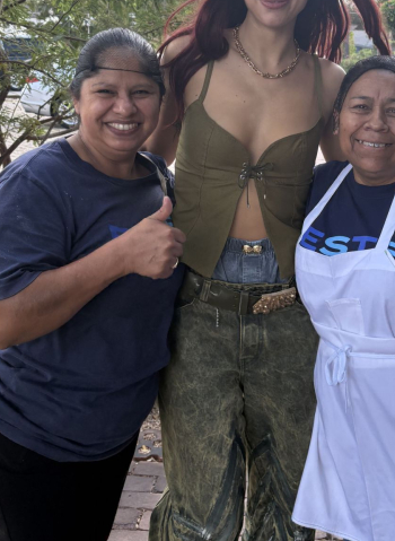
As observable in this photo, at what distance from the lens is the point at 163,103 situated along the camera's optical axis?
86.6 inches

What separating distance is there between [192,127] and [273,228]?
0.41 metres

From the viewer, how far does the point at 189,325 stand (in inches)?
80.3

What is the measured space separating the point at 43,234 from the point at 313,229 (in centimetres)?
76

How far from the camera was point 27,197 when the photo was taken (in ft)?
5.40

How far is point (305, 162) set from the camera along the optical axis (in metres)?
2.10

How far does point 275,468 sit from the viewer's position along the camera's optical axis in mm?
2147

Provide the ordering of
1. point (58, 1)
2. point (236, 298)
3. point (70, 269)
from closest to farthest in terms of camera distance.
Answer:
point (70, 269), point (236, 298), point (58, 1)

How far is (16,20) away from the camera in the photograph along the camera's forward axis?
10.6 feet

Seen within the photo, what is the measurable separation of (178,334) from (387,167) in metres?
0.79

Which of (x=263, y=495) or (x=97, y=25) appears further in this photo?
(x=97, y=25)

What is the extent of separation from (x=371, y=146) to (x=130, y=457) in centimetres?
115

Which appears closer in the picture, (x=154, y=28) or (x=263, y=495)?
(x=263, y=495)

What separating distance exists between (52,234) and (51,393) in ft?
1.36

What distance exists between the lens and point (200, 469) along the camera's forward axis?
82.0 inches

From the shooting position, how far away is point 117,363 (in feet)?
5.91

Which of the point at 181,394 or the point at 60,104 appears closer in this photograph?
the point at 181,394

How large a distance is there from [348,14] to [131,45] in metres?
0.88

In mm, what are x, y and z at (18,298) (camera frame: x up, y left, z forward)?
(-66, 420, 1604)

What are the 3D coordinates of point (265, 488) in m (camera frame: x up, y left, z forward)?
(-0.70, -0.22, 2.18)

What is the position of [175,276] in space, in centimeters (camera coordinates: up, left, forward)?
(-2, 6, 200)

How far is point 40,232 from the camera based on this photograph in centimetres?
164

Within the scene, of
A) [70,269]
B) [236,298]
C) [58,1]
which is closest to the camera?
[70,269]
